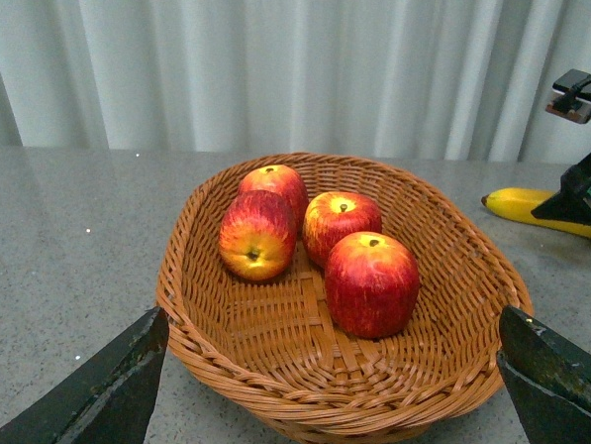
| the loose banana @ <529, 203> depth (from camera) (cm) | 45.8 |
| the spot at <526, 363> depth (from camera) (cm) | 8.6 |
| the spot at <225, 85> depth (from camera) (cm) | 64.5 |
